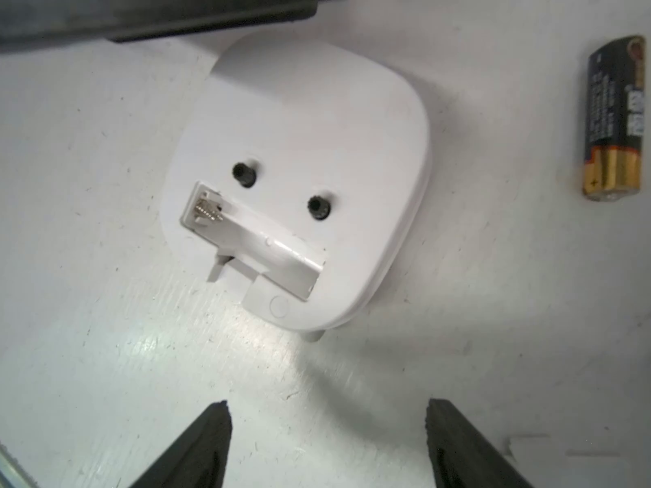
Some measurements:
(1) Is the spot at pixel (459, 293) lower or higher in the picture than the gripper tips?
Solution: higher
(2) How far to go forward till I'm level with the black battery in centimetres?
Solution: 4.0 centimeters
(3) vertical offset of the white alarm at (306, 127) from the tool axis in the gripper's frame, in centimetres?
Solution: 8.3 centimeters up
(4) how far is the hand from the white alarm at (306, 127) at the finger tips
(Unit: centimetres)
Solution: 9.2 centimeters
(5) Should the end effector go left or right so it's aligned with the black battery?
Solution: right
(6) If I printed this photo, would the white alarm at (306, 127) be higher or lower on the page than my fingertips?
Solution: higher
